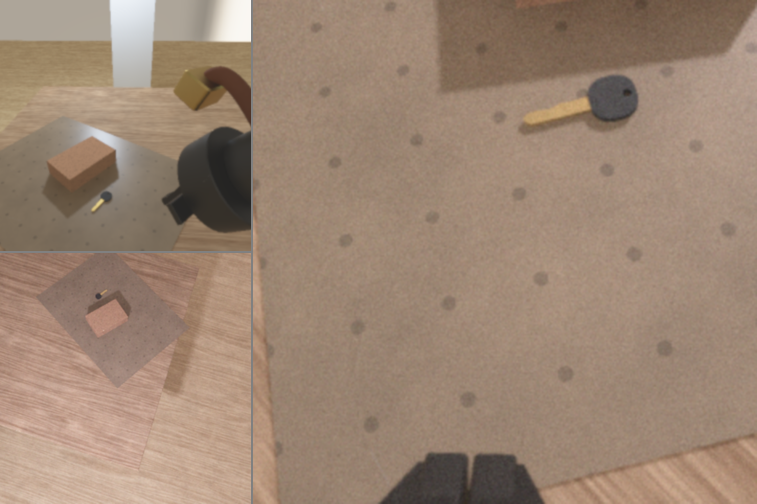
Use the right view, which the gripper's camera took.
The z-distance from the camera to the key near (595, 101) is 301 mm.
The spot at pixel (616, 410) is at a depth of 263 mm.
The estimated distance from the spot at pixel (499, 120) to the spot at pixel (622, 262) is 88 mm.
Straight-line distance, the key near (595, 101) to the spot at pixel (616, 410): 135 mm.
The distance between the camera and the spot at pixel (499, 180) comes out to 300 mm.
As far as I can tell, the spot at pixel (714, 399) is 259 mm from the camera.
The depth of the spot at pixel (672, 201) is 285 mm.
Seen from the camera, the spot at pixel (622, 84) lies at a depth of 301 mm.
